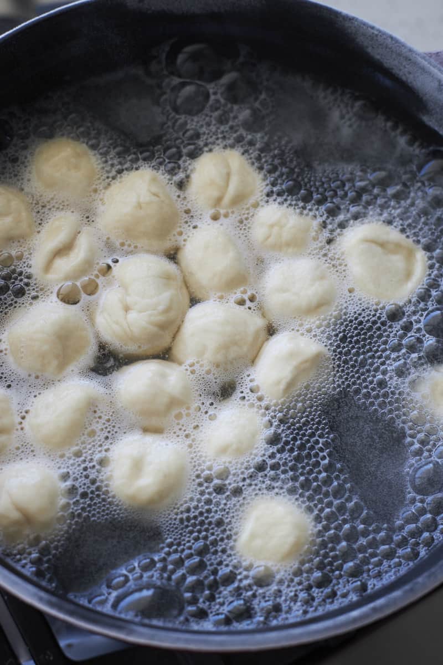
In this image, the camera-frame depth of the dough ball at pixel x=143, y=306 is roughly 41 centimeters.
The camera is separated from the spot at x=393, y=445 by 41 centimeters.
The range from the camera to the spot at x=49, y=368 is 40 centimeters.
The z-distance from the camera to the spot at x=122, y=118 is 45 centimeters.
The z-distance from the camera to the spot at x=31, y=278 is 42 centimeters.
